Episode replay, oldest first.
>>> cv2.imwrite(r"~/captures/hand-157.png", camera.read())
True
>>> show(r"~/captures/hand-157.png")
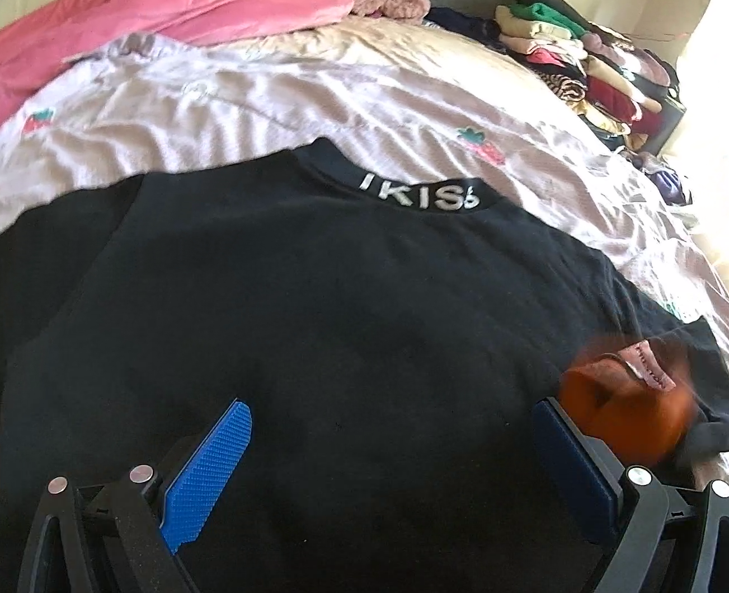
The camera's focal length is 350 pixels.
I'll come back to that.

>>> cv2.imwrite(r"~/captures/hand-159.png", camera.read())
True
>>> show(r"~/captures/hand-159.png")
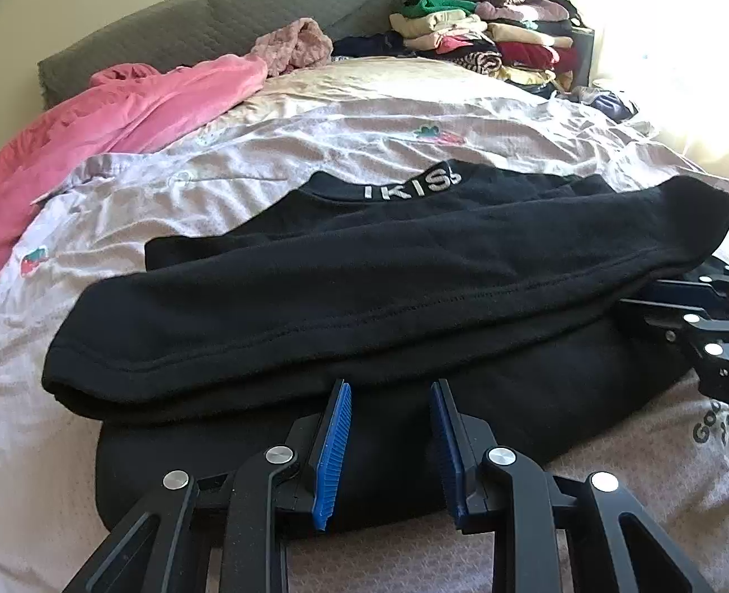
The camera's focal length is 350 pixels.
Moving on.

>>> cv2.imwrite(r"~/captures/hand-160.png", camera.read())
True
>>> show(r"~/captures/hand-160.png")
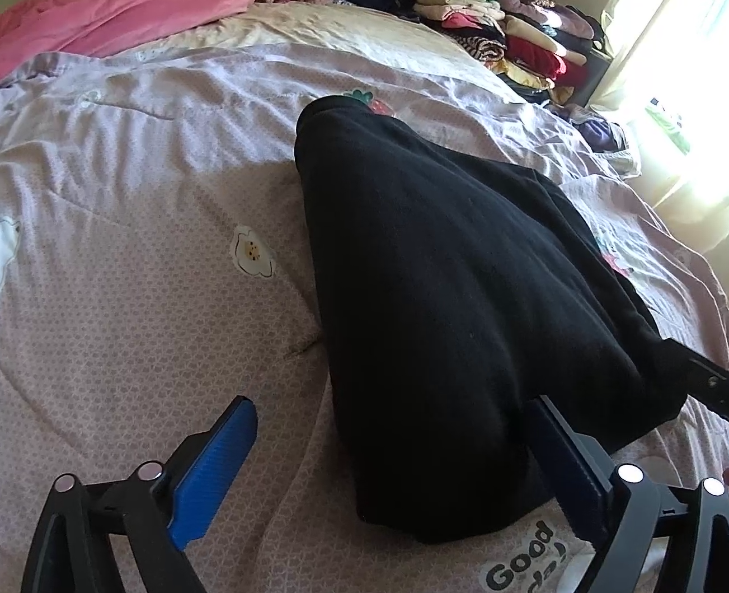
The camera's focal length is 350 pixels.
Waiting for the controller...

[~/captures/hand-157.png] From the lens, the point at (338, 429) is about 131 millimeters away.
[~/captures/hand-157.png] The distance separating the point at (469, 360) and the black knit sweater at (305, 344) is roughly 80 millimeters.
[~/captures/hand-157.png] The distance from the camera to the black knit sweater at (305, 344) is 151 millimeters.
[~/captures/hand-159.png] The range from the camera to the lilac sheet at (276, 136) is 362 millimeters.
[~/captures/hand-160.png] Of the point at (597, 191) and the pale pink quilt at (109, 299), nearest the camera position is the pale pink quilt at (109, 299).
